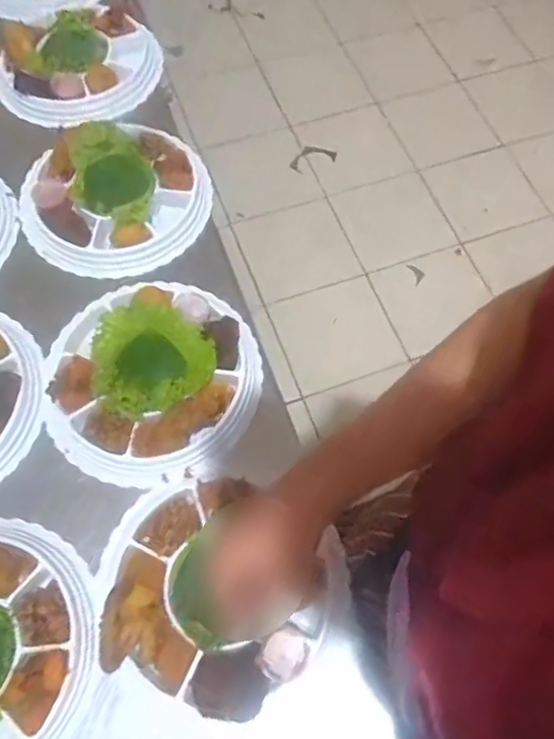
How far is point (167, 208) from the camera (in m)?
0.684
